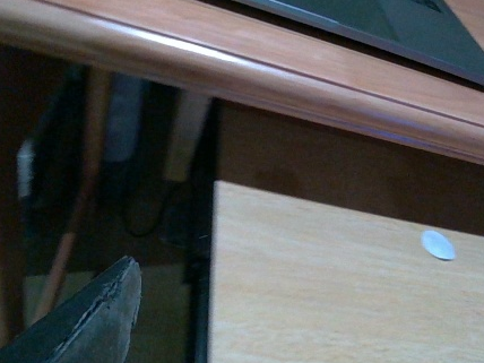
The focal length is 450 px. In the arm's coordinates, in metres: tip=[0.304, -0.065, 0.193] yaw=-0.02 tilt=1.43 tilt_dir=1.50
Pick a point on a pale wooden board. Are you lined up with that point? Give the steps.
Pale wooden board: pixel (352, 339)
Going straight down, the gripper lands: below the picture
Gap right in the picture ≈ 0.069 m
Gap up in the picture ≈ 0.060 m
Picture right, in the arm's axes = (cos(yaw), sin(yaw)) = (cos(-0.02), sin(-0.02)) = (1.000, -0.020)
Picture up, in the arm's axes = (-sin(yaw), cos(yaw)) = (0.020, 1.000)
Move = gap right * picture right + gap up * picture up = 0.069 * (1.000, -0.020) + 0.060 * (0.020, 1.000) = (0.070, 0.059) m
New position = tip + move = (0.304, -0.065) + (0.070, 0.059) = (0.374, -0.006) m
Length of the move = sqrt(0.070^2 + 0.059^2) = 0.092 m
Lined up (within 0.02 m)? 0.092 >= 0.02, so no
